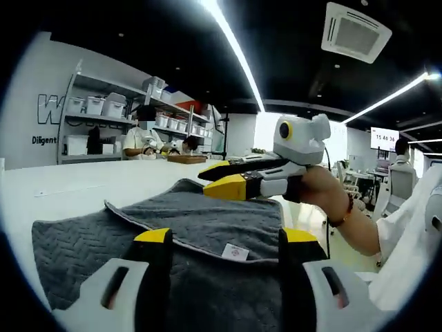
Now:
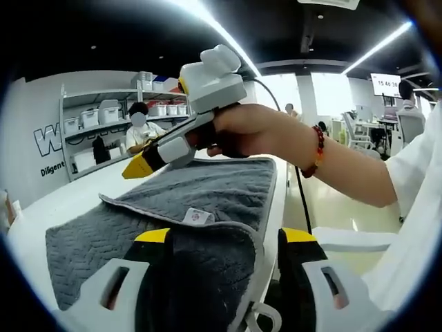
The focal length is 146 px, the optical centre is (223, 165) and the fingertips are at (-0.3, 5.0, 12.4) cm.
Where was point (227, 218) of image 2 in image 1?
[256, 254]
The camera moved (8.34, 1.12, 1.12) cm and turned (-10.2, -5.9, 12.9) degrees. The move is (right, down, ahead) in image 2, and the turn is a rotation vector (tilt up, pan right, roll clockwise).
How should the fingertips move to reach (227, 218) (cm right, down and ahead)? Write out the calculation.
In image 1: (256, 254)
Lens distortion: too large to triangulate
Depth by eye ≈ 18.1 cm
Right of the camera ≈ 0.6 cm
Down from the camera ≈ 6.8 cm
From the fingertips = (right, down, depth) - fingertips = (0.6, 6.8, 18.1) - (-0.3, 5.0, 12.4) = (0.9, 1.8, 5.7) cm
Between the fingers? no
